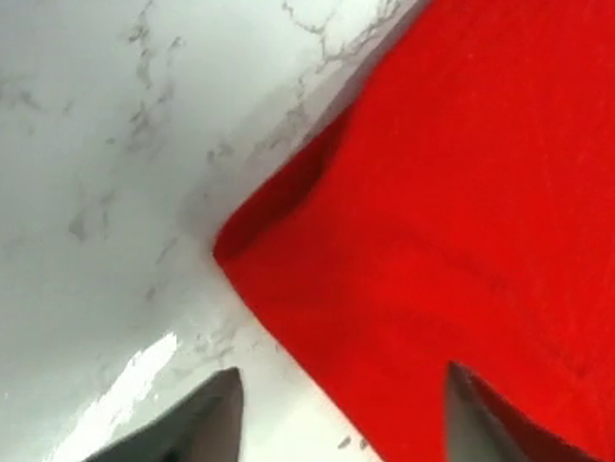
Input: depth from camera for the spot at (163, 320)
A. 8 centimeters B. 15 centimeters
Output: B. 15 centimeters
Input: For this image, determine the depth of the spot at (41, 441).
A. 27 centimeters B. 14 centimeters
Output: B. 14 centimeters
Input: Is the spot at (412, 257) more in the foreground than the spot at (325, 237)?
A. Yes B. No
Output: B. No
